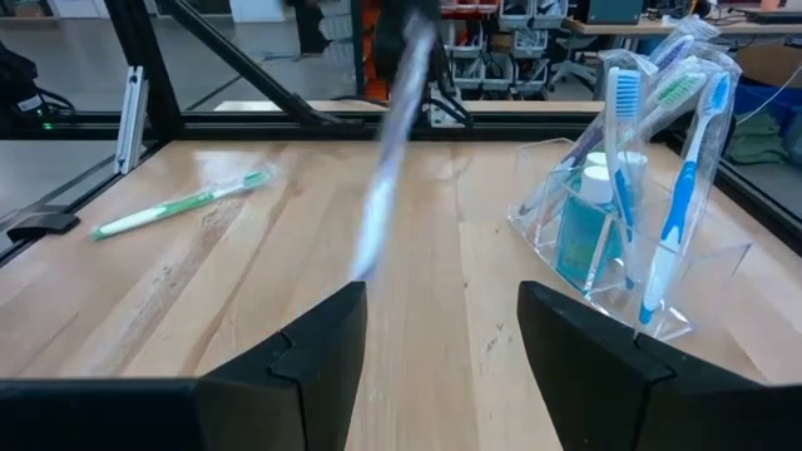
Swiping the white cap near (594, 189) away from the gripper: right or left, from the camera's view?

right

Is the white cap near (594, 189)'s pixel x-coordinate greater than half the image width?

yes

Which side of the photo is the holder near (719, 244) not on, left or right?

left

